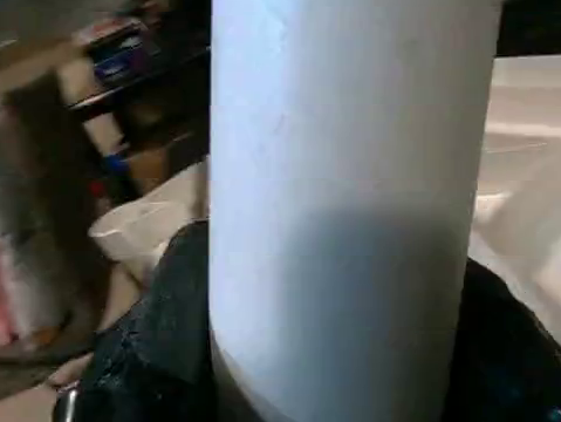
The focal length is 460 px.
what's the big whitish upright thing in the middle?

a pale tube or cylinder

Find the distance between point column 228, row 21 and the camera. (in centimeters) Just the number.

6.2

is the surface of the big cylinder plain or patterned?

mostly plain, with a soft shadow on it

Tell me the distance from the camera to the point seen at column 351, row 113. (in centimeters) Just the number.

5.7

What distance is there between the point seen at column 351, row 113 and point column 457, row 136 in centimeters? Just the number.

1.5

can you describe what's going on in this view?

a big pale cylinder fills the middle of the view, with black parts that look like the gripper on either side of it. behind it is a dim, blurry, cluttered room with some dark shelving on the left and whitish material on the right.

